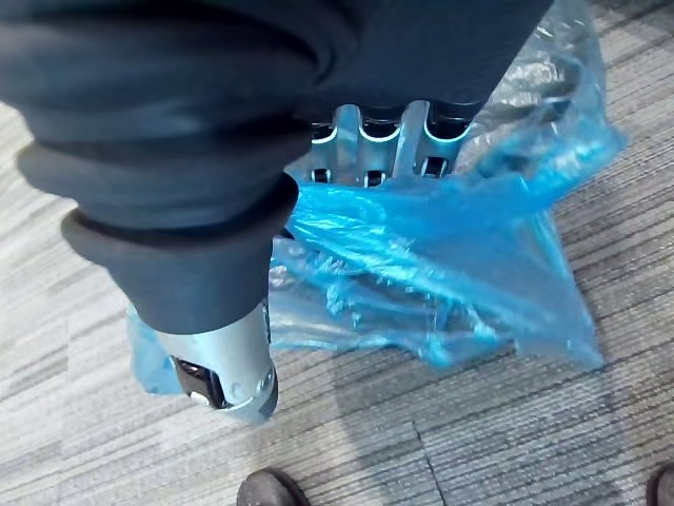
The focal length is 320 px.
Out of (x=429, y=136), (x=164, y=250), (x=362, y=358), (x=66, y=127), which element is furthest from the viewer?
(x=362, y=358)

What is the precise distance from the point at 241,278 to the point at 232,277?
11 millimetres

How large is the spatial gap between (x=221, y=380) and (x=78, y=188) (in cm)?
11.1

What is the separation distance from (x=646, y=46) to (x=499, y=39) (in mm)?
518

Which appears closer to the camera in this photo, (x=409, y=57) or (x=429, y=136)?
(x=409, y=57)

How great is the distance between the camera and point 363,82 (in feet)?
0.230

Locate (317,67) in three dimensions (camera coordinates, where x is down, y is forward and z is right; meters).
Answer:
(-0.038, 0.062, -0.002)

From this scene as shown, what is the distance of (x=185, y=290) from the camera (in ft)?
0.293

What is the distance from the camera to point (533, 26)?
0.069 meters

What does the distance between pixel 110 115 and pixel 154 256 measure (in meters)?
0.032

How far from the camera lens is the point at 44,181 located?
0.068 m

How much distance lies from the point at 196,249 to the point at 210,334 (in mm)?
66

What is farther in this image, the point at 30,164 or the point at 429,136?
the point at 429,136

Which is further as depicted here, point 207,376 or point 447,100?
point 207,376

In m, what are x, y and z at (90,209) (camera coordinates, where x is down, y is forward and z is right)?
(-0.012, 0.069, -0.051)

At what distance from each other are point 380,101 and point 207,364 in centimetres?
12.6

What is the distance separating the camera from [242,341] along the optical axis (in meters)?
0.142

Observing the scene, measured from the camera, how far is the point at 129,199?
6.3 cm

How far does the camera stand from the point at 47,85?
4.9cm

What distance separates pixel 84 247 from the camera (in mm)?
83

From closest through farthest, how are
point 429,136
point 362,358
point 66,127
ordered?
point 66,127
point 429,136
point 362,358

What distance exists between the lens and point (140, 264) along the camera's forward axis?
0.248 feet

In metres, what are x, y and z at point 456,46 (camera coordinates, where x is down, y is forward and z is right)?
(-0.044, 0.064, 0.026)
